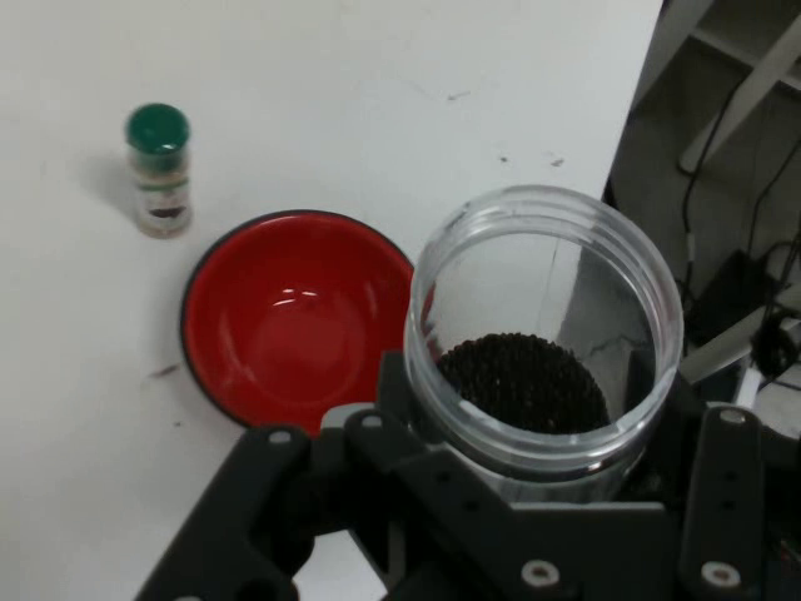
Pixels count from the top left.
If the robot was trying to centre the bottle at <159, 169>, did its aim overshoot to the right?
yes
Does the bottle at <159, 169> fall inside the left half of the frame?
yes
